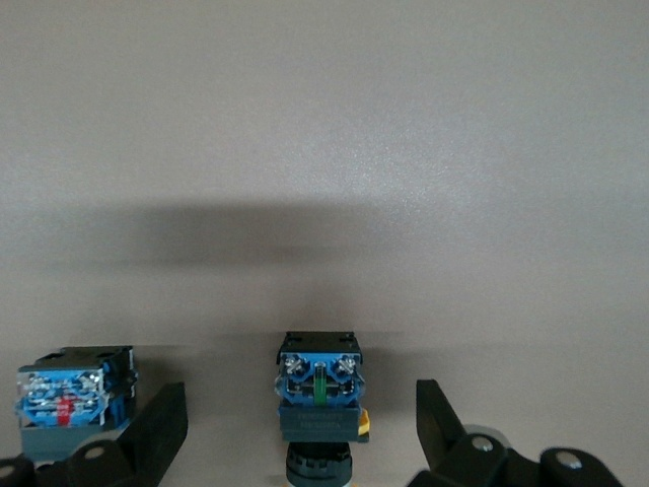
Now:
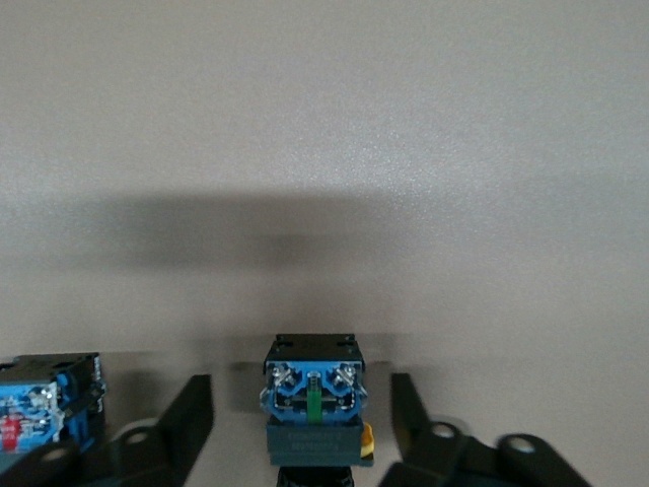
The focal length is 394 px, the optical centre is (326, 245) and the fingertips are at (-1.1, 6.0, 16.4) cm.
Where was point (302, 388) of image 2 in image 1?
[310, 376]
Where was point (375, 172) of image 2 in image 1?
[373, 185]
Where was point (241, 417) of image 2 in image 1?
[258, 400]
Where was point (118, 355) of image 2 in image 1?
[149, 348]
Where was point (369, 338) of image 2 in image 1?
[366, 334]
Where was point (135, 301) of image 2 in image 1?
[164, 301]
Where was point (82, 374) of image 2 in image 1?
[121, 363]
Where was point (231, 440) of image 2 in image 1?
[249, 419]
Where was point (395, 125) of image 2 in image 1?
[392, 138]
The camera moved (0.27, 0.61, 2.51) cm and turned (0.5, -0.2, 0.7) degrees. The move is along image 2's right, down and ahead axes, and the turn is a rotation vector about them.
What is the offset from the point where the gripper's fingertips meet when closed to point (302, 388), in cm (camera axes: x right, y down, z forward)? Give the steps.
Match in image 1: (310, 376)
Lens distortion: small
Corrected for the turn = (310, 376) rotated by (-0.5, 0.2, -0.7) degrees = (313, 380)
Disparity in x = 313 - 302 = 11 px
Pixels from centre = 313 - 326 = -13 px
Depth = (focal length · move right - pixels from centre · move ahead) / disparity = (394 · 0.27 - (-13) · 2.51) / 11 = (106.38 - (-32.63)) / 11 = 139.01 / 11 = 12.6 cm
Right of the camera = (x - centre x) · depth / focal length = (302 - 326) · 12.6 / 394 = -0.8 cm
Down from the camera = (y - centre y) · depth / focal length = (388 - 245) · 12.6 / 394 = 4.6 cm
Offset = (right, down, depth) - fingertips = (-0.8, 4.6, 12.6) - (-1.1, 6.0, 16.4) = (0.3, -1.4, -3.8) cm
Would the fingertips close on that exact spot? maybe
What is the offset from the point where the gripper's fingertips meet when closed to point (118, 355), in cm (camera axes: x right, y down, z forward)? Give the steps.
Match in image 1: (149, 348)
Lens distortion: small
Corrected for the turn = (149, 348) rotated by (-0.5, 0.2, -0.7) degrees = (152, 354)
Disparity in x = 152 - 118 = 34 px
Pixels from centre = 152 - 326 = -174 px
Depth = (focal length · move right - pixels from centre · move ahead) / disparity = (394 · 0.27 - (-174) · 2.51) / 34 = (106.38 - (-436.74)) / 34 = 543.12 / 34 = 16.0 cm
Right of the camera ≈ -8.6 cm
Down from the camera ≈ 4.5 cm
Offset = (right, down, depth) - fingertips = (-8.6, 4.5, 16.0) - (-1.1, 6.0, 16.4) = (-7.5, -1.5, -0.4) cm
Would the fingertips close on that exact spot? no
